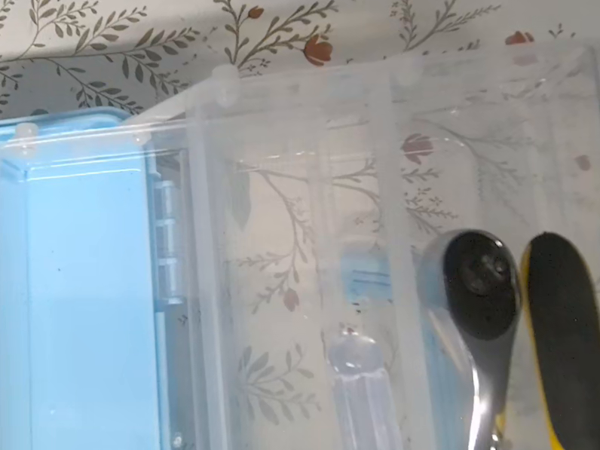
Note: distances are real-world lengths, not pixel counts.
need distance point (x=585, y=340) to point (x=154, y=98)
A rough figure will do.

23 cm

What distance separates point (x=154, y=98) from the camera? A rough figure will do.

29 cm

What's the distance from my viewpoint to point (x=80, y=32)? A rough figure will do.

29 cm

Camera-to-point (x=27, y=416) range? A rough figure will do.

26 cm

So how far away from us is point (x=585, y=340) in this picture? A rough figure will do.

16 cm

